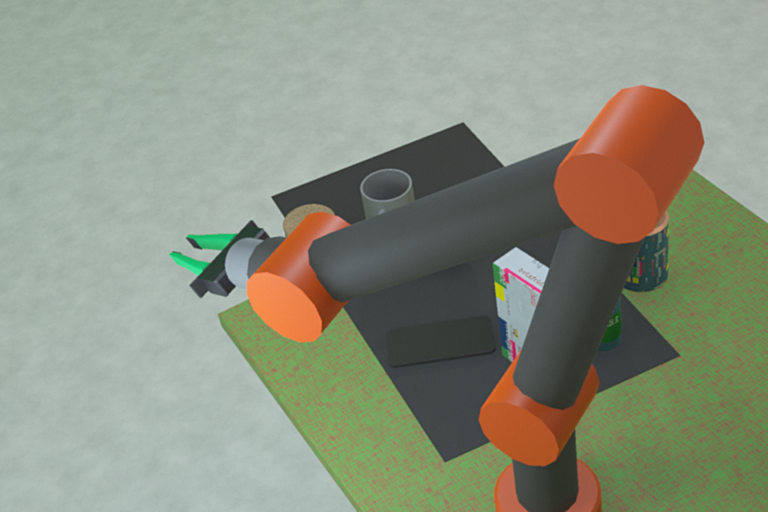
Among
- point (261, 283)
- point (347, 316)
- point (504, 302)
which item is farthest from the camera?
point (347, 316)

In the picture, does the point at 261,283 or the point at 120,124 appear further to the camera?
the point at 120,124

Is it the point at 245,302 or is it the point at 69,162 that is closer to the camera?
the point at 245,302

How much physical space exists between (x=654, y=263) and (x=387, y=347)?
0.374 m

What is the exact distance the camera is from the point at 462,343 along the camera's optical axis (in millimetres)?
1723

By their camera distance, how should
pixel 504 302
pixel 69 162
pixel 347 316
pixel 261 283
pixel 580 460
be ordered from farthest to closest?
pixel 69 162 → pixel 347 316 → pixel 504 302 → pixel 580 460 → pixel 261 283

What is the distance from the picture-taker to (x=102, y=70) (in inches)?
149.43

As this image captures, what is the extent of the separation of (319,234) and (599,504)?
461mm

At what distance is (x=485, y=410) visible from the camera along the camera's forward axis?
1.362m

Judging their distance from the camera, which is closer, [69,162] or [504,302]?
[504,302]

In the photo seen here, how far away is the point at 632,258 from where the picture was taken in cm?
116.1

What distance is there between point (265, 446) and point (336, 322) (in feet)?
2.926

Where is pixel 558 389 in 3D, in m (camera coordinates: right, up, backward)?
(0.176, -0.135, -1.306)

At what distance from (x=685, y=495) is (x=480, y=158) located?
2.336 ft

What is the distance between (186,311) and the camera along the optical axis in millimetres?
2958

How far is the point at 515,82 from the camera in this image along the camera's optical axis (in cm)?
345.9

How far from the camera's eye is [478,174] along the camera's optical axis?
2.002 m

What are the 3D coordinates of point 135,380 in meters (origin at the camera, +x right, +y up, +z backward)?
(-0.543, -0.272, -2.814)

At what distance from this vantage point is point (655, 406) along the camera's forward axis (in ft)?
5.276

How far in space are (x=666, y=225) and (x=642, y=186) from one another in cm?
67.4

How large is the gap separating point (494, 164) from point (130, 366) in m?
1.177

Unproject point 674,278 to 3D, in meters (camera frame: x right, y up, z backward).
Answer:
(0.399, -0.030, -1.774)

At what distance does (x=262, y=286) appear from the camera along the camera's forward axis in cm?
131.8
